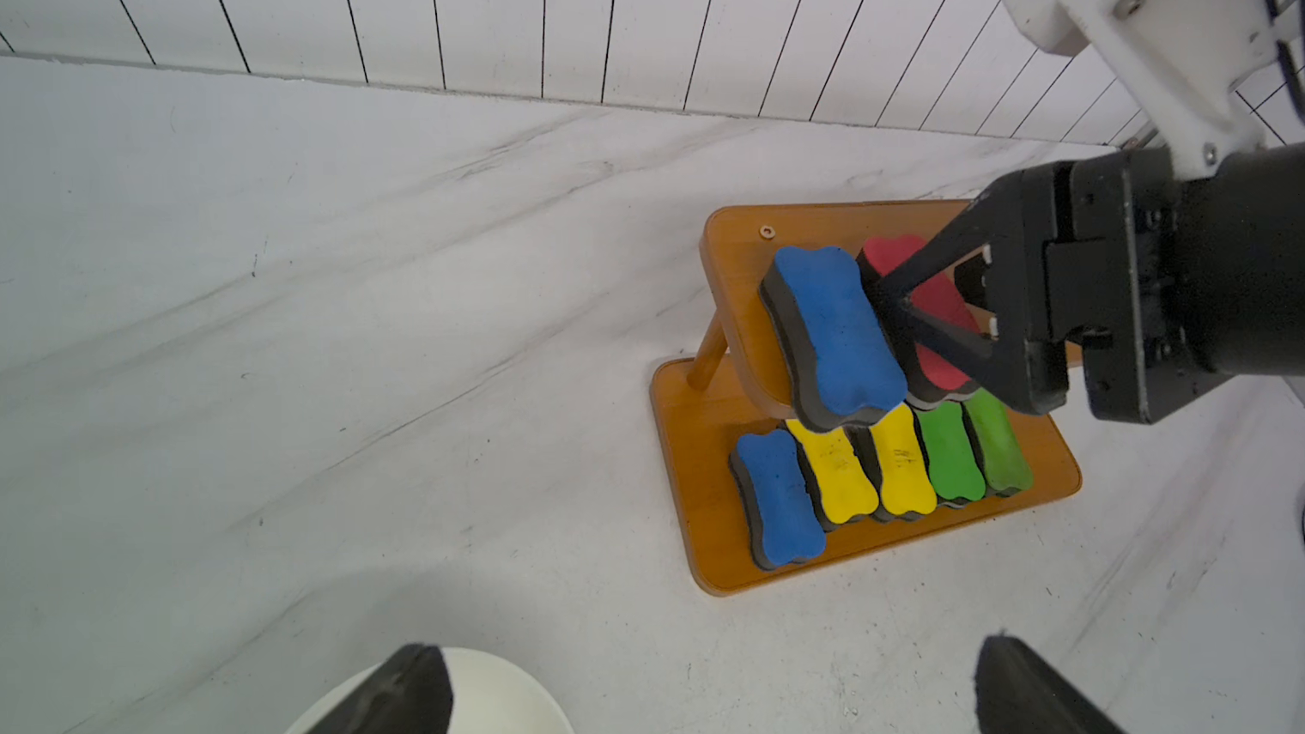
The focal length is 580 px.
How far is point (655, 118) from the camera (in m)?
0.499
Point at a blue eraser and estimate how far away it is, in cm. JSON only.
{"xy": [789, 538], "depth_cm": 31.0}
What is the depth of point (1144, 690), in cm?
35.4
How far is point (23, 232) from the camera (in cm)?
31.7
